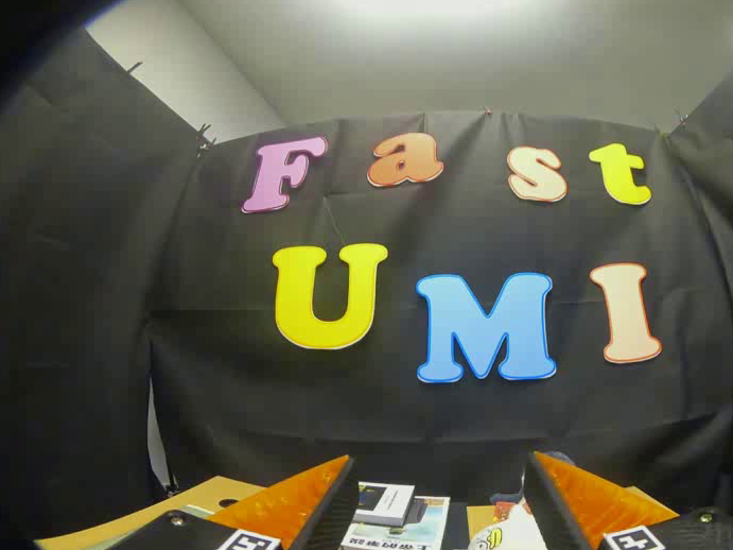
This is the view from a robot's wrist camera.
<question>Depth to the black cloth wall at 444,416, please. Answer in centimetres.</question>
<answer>78</answer>
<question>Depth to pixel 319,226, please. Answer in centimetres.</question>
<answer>106</answer>
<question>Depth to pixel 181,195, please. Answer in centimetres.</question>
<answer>125</answer>
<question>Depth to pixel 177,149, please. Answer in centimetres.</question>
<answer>120</answer>
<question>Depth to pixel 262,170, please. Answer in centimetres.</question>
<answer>121</answer>
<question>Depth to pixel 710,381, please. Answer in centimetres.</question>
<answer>54</answer>
